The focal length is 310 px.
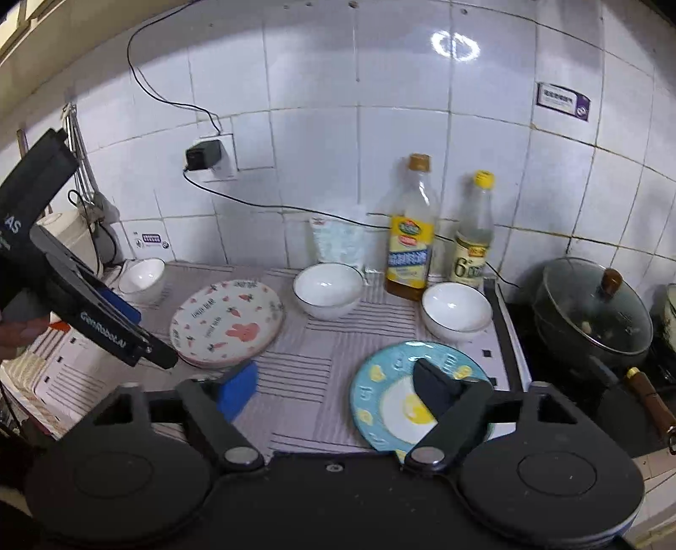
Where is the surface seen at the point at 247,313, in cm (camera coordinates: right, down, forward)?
(-15.6, 6.6, 53.3)

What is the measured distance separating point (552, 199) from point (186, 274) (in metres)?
0.786

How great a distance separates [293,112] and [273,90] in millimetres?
52

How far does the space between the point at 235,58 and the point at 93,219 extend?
511 mm

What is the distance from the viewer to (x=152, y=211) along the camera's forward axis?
0.634m

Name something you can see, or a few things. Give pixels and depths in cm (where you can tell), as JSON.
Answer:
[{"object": "glass lid", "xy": [591, 313]}, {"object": "plastic bag", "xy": [338, 243], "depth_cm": 56.8}]

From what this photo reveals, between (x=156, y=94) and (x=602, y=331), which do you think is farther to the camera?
(x=156, y=94)

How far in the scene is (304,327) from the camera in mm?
526

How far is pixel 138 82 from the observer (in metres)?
0.434

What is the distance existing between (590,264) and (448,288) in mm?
312

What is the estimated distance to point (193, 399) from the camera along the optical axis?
0.078 m

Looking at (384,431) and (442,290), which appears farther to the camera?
(442,290)

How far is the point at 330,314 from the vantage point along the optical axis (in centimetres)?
49.7

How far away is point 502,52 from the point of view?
1.179 feet

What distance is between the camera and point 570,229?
51.6 cm

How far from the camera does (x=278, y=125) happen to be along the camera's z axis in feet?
1.633

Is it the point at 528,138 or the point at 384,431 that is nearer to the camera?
the point at 384,431

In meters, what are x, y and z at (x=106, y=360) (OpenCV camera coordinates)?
(-0.428, 0.151, 0.454)
